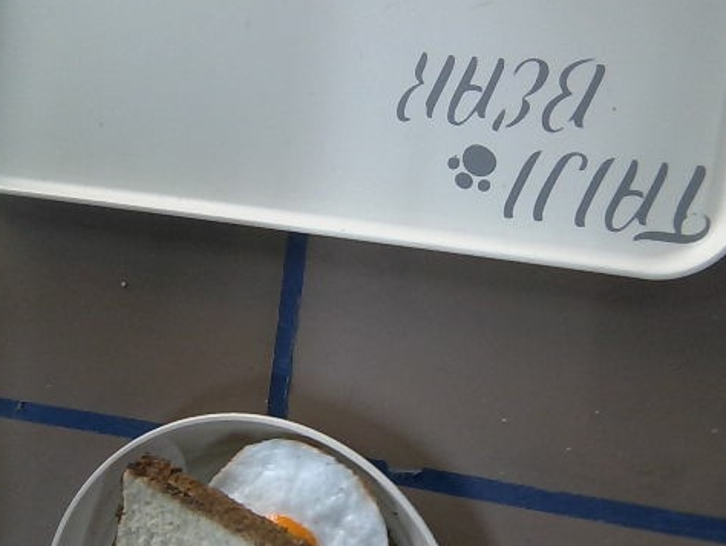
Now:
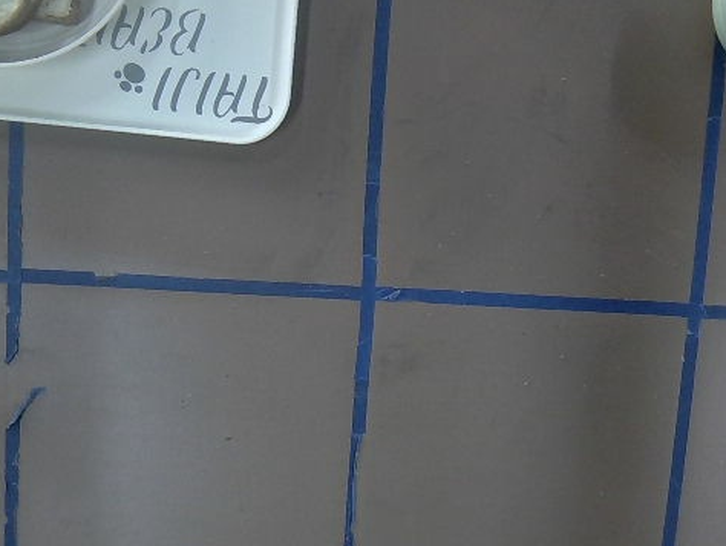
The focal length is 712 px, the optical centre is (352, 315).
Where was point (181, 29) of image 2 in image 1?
[562, 92]
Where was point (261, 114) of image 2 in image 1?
[688, 228]
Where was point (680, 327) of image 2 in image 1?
out of view
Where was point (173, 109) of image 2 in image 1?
[537, 217]
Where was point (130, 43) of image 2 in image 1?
[478, 115]
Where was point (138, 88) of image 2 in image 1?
[484, 183]
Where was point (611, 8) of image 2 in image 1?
out of view
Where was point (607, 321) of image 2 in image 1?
out of view
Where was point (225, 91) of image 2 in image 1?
[629, 189]
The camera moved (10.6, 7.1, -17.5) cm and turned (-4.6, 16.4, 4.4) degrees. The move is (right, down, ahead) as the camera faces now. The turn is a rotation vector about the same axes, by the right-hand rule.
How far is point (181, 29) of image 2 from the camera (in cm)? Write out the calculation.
Same point in image 1: (562, 92)
Lens distortion: small
Corrected for the turn = (562, 92) rotated by (4.6, -16.4, -4.4) degrees = (336, 30)
Parallax in x = 336 - 181 = 155 px
Pixels from centre = 336 - 352 = -16 px
Depth = (focal length * move right - pixels from centre * move ahead) / parallax = (712 * 10.6 - (-16) * (-17.5)) / 155 = (7547.2 - 280) / 155 = 7267.2 / 155 = 46.9 cm
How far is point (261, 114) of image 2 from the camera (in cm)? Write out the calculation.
Same point in image 1: (688, 228)
Lens distortion: small
Corrected for the turn = (688, 228) rotated by (4.6, -16.4, -4.4) degrees = (457, 162)
Parallax in x = 457 - 261 = 196 px
Pixels from centre = 457 - 352 = 105 px
Depth = (focal length * move right - pixels from centre * move ahead) / parallax = (712 * 10.6 - 105 * (-17.5)) / 196 = (7547.2 - (-1837.5)) / 196 = 9384.7 / 196 = 47.9 cm
